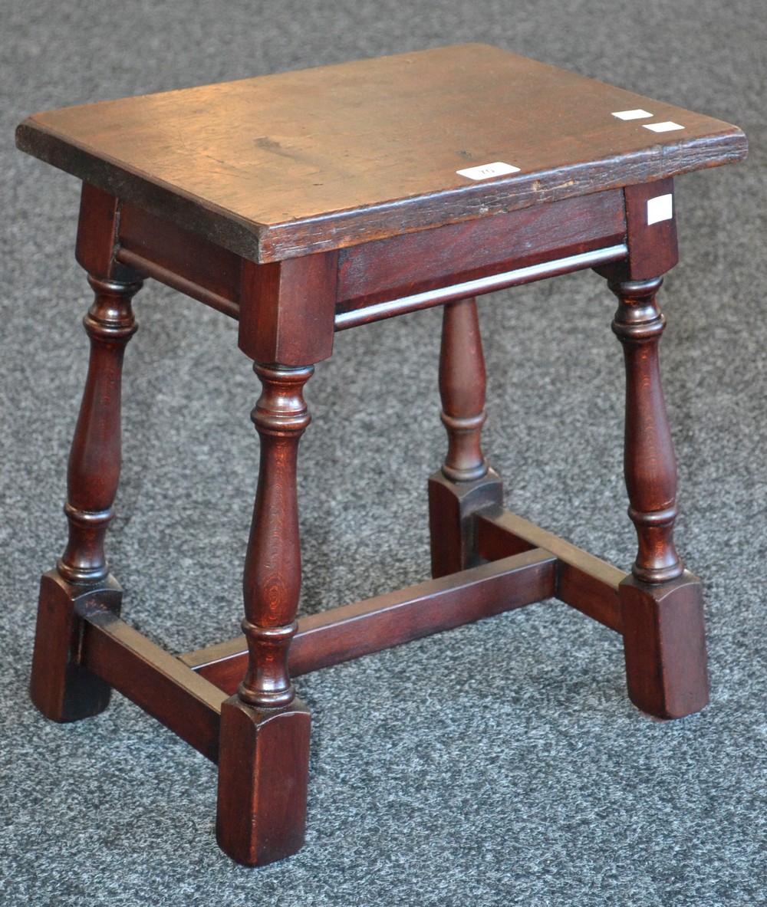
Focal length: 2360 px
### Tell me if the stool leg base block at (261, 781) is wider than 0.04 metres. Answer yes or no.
Yes

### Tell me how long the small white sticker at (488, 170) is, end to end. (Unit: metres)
Around 0.04 metres

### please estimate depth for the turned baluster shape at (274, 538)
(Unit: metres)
Around 1.43 metres

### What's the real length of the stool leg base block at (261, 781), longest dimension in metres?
Around 0.10 metres

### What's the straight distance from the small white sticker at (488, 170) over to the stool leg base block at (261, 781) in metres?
Around 0.40 metres

